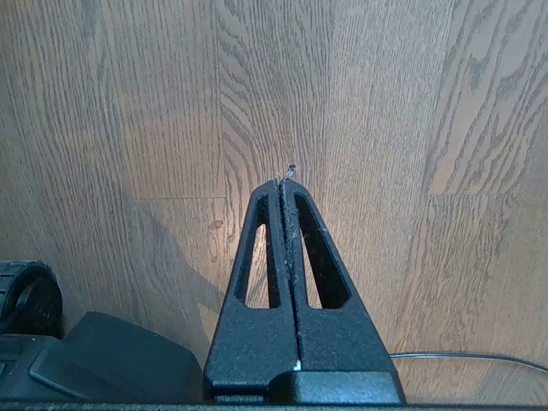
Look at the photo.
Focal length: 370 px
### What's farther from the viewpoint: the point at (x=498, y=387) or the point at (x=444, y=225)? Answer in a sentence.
Between the point at (x=498, y=387) and the point at (x=444, y=225), the object deeper in the scene is the point at (x=498, y=387).

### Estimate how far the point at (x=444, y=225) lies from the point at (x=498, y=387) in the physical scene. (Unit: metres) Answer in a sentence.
The point at (x=444, y=225) lies at a distance from the point at (x=498, y=387) of about 0.329 m.

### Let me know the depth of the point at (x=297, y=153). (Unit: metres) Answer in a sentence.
From the lens, the point at (x=297, y=153) is about 0.448 m away.

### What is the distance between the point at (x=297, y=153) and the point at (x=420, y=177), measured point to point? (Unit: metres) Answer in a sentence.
Measured in 3D, the distance from the point at (x=297, y=153) to the point at (x=420, y=177) is 0.156 m.

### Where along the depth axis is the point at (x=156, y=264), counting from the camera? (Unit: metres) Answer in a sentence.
The distance between the lens and the point at (x=156, y=264) is 0.508 m.

